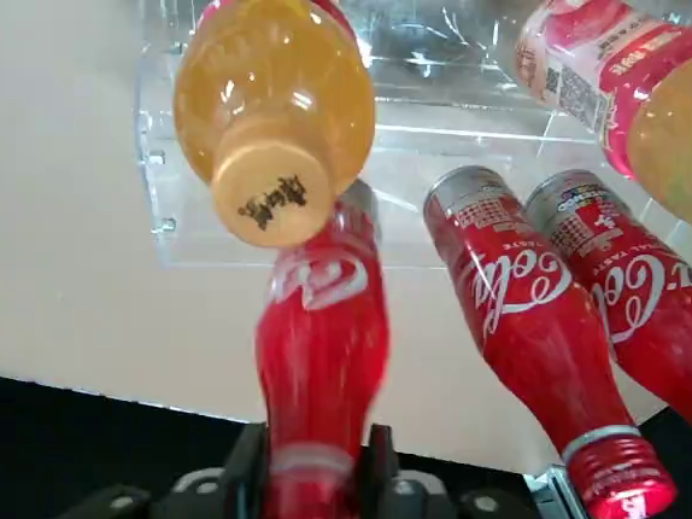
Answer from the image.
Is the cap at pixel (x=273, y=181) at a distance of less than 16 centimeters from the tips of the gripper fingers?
yes
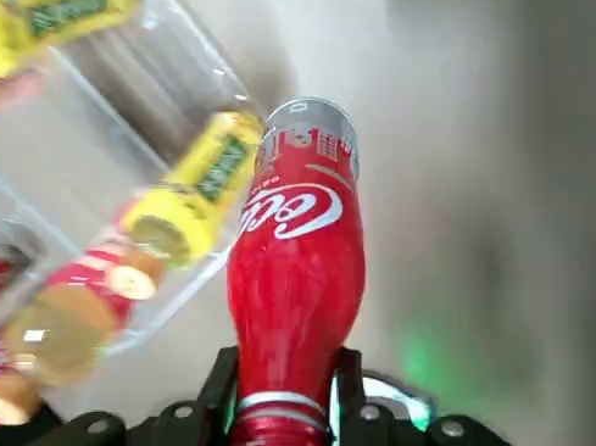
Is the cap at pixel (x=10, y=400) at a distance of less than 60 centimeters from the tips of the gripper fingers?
yes
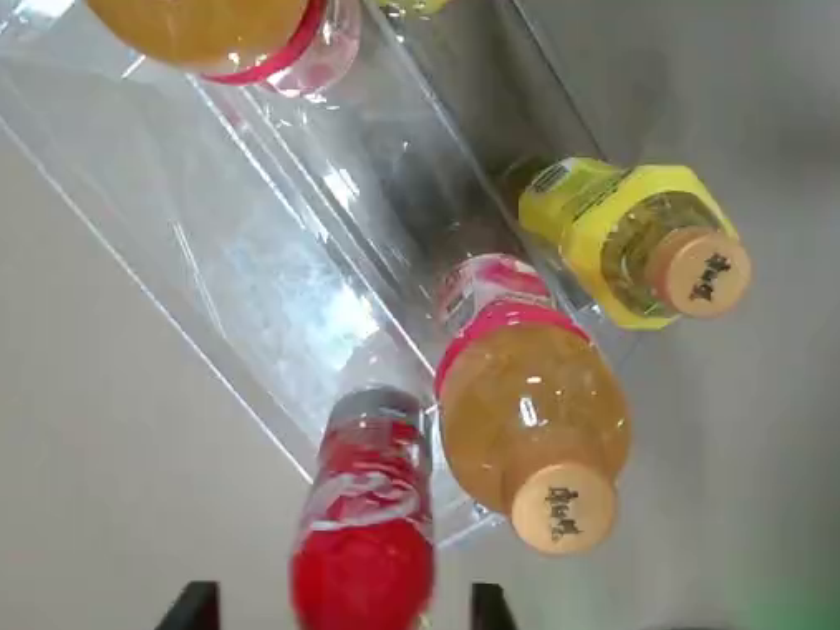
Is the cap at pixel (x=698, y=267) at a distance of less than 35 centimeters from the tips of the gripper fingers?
yes
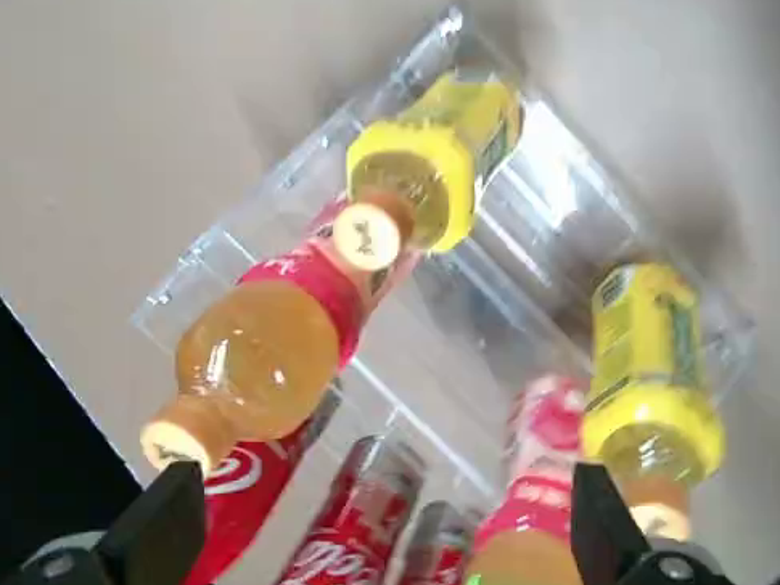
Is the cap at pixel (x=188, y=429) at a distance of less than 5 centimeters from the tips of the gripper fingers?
no
